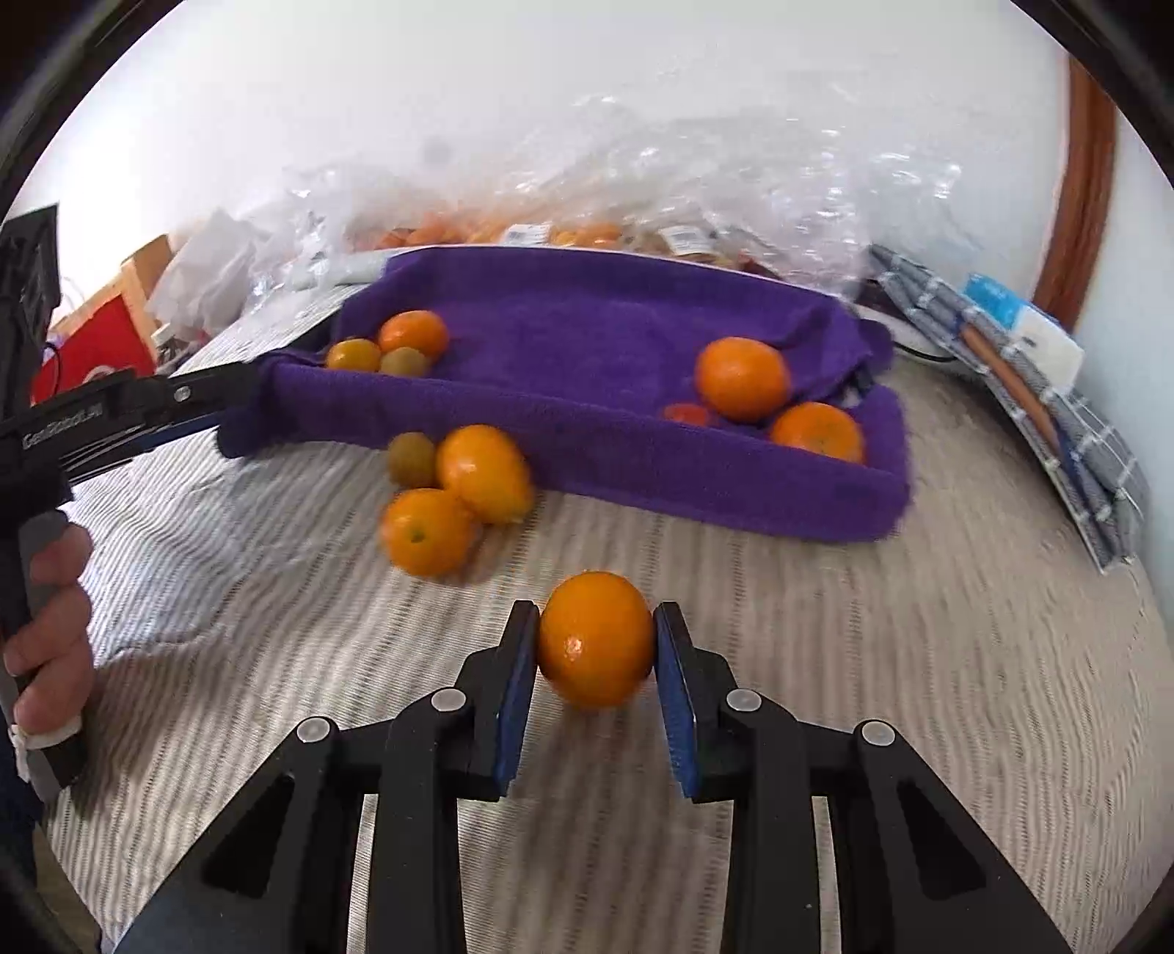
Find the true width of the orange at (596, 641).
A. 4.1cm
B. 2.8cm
B. 2.8cm
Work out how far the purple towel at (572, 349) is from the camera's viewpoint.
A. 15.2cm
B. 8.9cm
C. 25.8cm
C. 25.8cm
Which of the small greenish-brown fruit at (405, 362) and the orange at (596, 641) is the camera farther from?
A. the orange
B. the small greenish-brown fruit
B. the small greenish-brown fruit
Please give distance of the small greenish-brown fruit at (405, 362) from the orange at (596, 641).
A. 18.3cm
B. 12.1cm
A. 18.3cm
